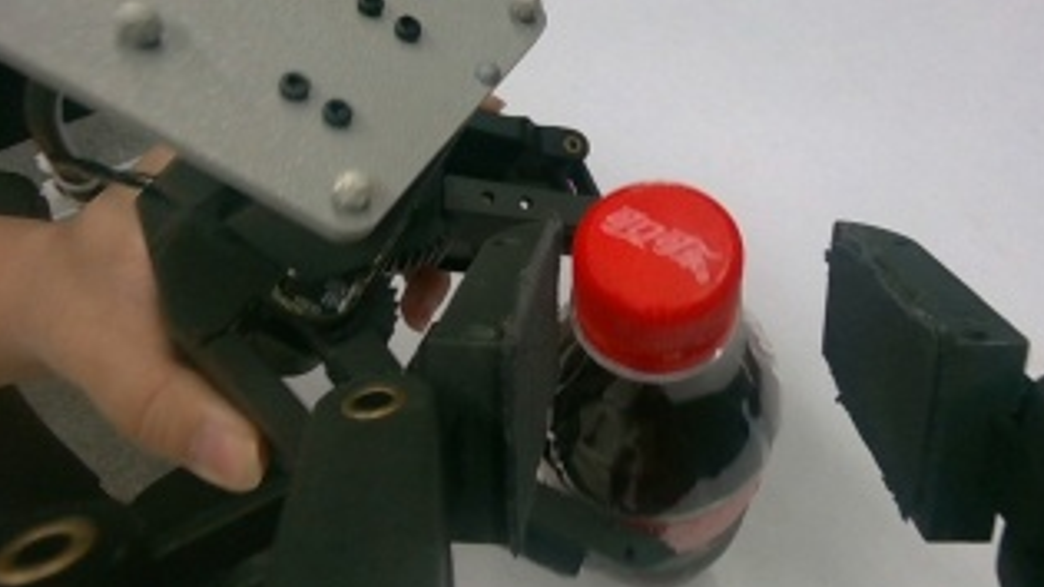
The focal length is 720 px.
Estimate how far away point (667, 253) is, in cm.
12.5
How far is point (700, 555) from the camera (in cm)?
19.9
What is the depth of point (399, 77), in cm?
11.9
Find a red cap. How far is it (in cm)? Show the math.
Pixel: (654, 273)
Edges: (657, 184), (657, 376)
Apparent span = 376 - 184 = 192 px
Real span ~ 3.5 cm
Distance = focal length * real span / apparent span = 720 * 3.5 / 192 = 13.1 cm
